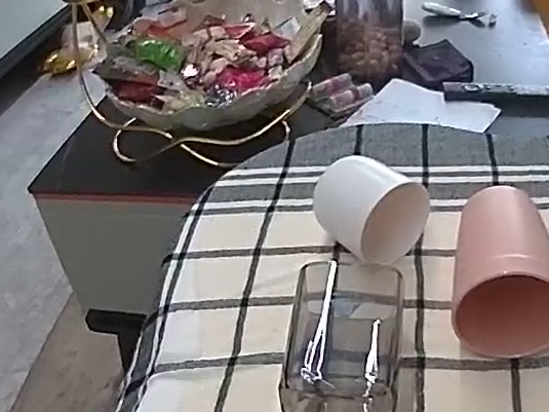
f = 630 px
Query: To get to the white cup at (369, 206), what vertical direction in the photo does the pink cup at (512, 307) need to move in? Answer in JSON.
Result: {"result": "up"}
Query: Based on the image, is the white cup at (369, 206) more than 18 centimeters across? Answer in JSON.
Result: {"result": false}
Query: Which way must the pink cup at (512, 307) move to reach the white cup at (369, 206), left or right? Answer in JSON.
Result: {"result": "left"}
